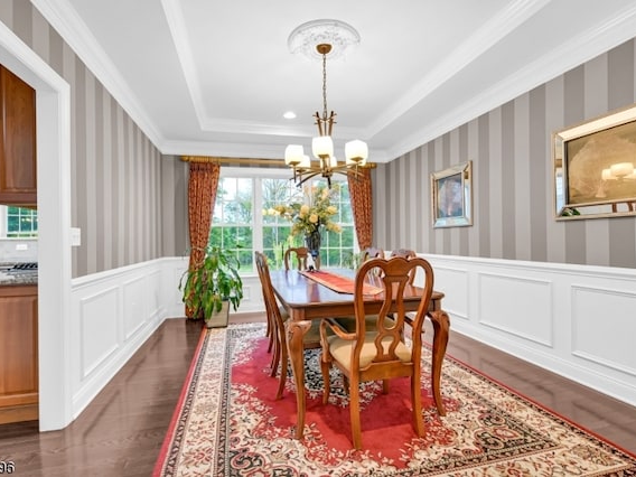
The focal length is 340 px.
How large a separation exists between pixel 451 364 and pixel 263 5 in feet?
10.5

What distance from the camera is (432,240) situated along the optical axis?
4.50 m

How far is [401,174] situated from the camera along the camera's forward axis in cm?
523

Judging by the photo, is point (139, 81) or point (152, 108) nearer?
point (139, 81)

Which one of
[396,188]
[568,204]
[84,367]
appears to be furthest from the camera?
[396,188]

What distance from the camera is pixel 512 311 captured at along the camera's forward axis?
3.23 meters

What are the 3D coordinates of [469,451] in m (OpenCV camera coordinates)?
(0.78, 1.10, 1.75)

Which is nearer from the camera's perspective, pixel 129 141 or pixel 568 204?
pixel 568 204

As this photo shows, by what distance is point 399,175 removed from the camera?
5.30 metres

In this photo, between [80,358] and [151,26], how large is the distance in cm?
231

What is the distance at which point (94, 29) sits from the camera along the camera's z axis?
2287 mm

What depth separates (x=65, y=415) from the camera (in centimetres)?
200

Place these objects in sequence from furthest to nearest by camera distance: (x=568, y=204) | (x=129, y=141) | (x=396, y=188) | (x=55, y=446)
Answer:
1. (x=396, y=188)
2. (x=129, y=141)
3. (x=568, y=204)
4. (x=55, y=446)

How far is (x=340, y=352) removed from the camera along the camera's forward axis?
6.46 feet

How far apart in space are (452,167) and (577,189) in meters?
1.51

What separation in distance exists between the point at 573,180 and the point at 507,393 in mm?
1726

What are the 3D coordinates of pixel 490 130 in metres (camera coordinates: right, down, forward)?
(1.80, -1.13, 3.53)

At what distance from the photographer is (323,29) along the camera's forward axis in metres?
2.58

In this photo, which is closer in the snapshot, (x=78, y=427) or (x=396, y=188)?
(x=78, y=427)

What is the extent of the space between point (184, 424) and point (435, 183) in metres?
3.81

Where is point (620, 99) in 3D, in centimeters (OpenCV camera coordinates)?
(211, -97, 238)

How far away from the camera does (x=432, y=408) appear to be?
7.21 ft

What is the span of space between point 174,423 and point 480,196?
352 cm
